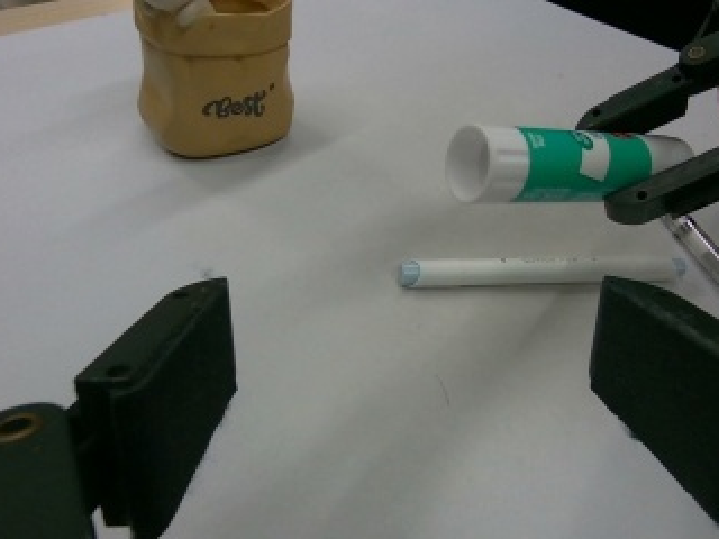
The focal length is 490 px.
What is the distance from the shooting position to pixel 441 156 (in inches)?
11.79

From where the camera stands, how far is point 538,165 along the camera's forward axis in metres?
0.14

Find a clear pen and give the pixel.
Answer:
(715,263)

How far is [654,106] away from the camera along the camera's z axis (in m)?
0.17

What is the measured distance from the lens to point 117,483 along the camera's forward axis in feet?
0.22

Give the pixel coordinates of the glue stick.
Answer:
(553, 165)

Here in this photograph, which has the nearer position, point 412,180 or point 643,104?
point 643,104

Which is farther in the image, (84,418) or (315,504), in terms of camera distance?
(315,504)

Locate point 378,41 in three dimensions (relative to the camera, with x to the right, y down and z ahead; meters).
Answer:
(0.016, -0.191, 0.405)

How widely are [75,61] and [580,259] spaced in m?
0.34

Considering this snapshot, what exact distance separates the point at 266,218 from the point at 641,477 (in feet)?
0.64

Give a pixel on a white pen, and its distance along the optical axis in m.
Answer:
(538, 270), 0.224 m

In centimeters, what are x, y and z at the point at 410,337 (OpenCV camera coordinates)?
(2.1, 2.9, 20.4)

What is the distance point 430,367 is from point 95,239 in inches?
6.32

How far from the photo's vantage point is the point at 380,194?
0.879ft

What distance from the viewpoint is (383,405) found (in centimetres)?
18.2

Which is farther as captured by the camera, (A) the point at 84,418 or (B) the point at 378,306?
(B) the point at 378,306

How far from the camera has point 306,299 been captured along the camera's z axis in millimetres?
212

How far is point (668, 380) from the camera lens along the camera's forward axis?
77mm

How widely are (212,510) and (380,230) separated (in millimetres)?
147

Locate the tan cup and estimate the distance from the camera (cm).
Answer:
[214,75], 23.6 cm
